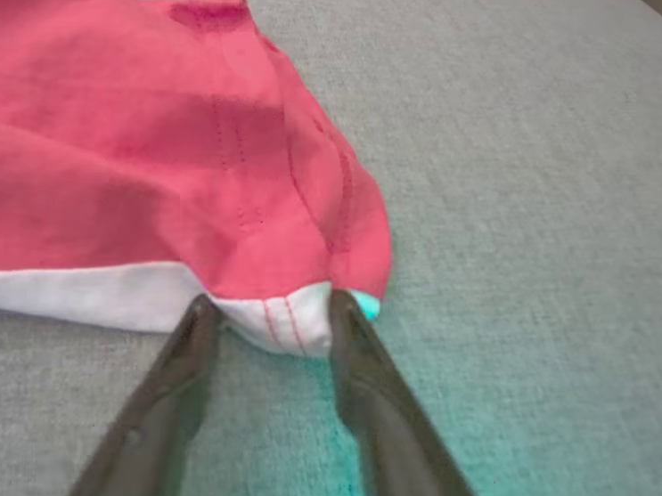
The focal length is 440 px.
Prompt: Between the surface at (x=573, y=239) and the surface at (x=120, y=341), what's the distance? Tell me briefly.
Response: Taking depth into account, the surface at (x=573, y=239) and the surface at (x=120, y=341) are 136mm apart.

Prompt: How far apart are the surface at (x=154, y=482) and the surface at (x=499, y=131) in real space, point to point? Tell me briefly.
Response: The real-world distance between the surface at (x=154, y=482) and the surface at (x=499, y=131) is approximately 158mm.

Prompt: Range to the surface at (x=573, y=239)? Tell me briefly.
Response: From the viewpoint of this photo, the surface at (x=573, y=239) is 148mm away.

Prompt: Tell me how much more distant the surface at (x=499, y=131) is than the surface at (x=86, y=226). Tell me briefly.
Response: Taking the surface at (x=86, y=226) as the reference, the surface at (x=499, y=131) is farther away by 75mm.

Prompt: Could you estimate how far the surface at (x=154, y=482) is from the camera? Tell me briefly.
Response: Looking through the camera, the surface at (x=154, y=482) is about 61mm away.

Prompt: Depth check: is the surface at (x=120, y=341) in front of the surface at (x=613, y=389) from the camera's point of view?
Response: yes

